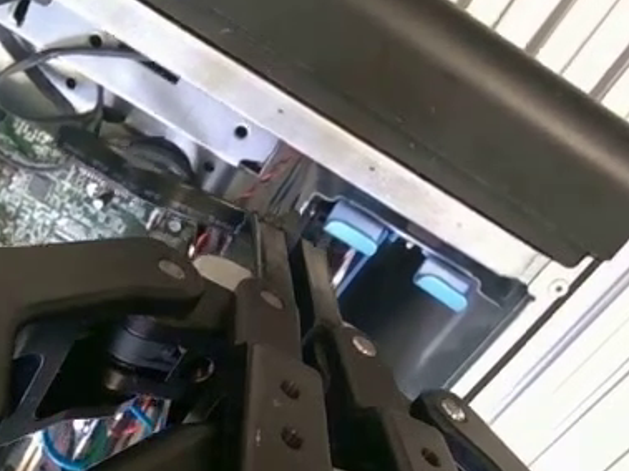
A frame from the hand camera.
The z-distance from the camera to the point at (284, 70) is 17 cm.
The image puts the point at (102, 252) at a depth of 10 cm.
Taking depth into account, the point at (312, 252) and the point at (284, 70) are 5 cm apart.
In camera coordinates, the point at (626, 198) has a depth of 17 cm.
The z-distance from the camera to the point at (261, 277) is 14 cm.
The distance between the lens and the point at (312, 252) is 16 cm.
